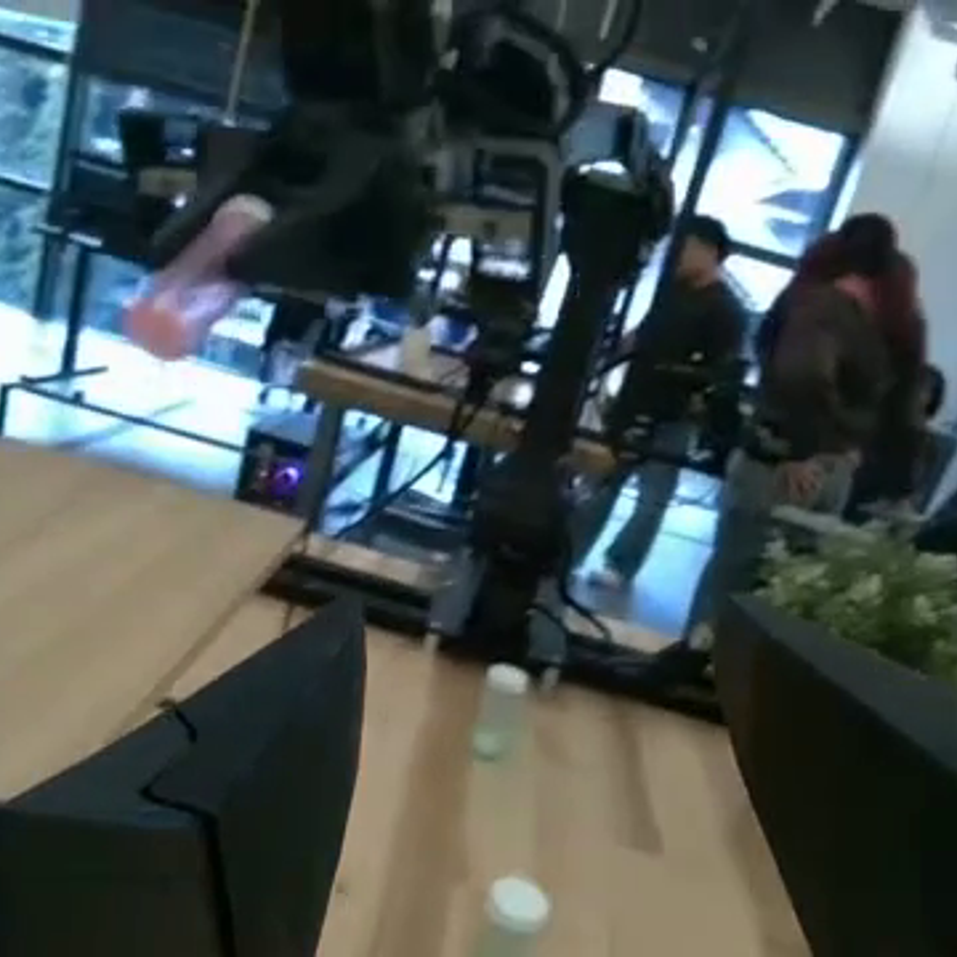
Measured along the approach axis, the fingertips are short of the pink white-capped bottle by 17.3 cm.
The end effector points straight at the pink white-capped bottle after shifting 9.5 cm left and 2.1 cm up.
